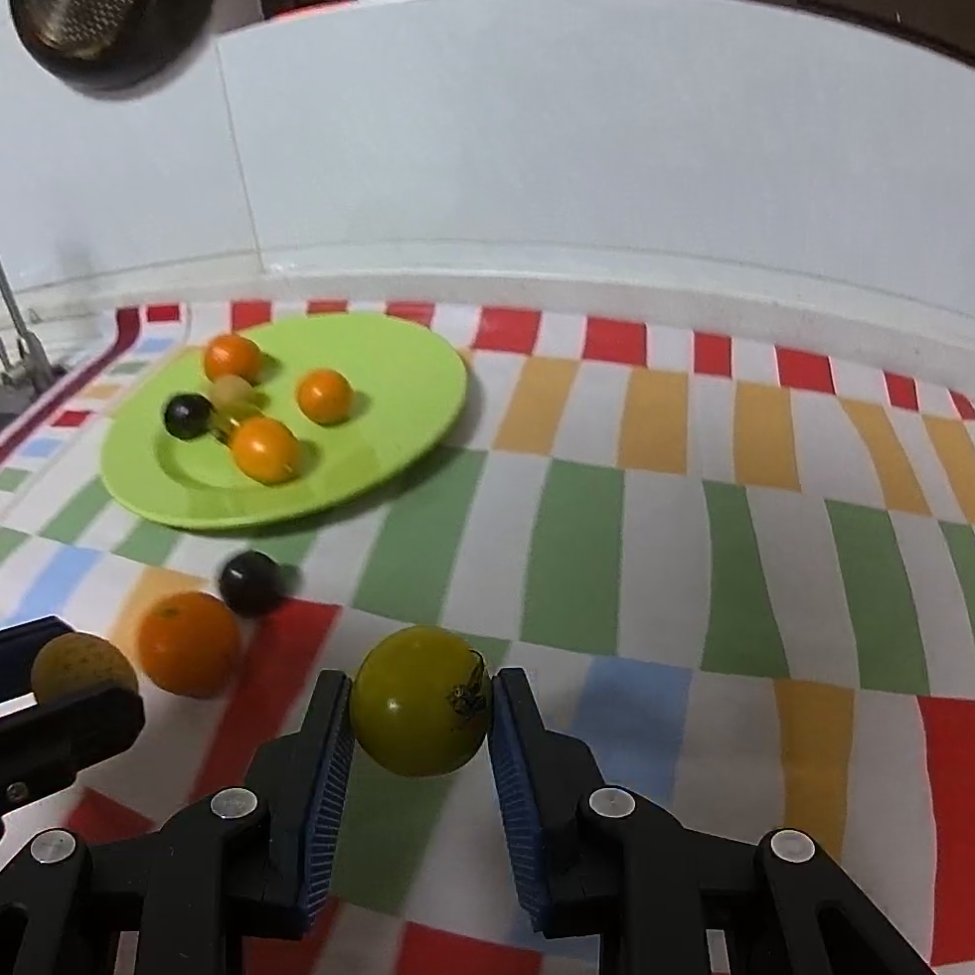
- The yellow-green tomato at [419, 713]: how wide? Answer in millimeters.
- 26 millimeters
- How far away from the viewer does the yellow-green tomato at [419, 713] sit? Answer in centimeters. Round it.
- 10 centimeters
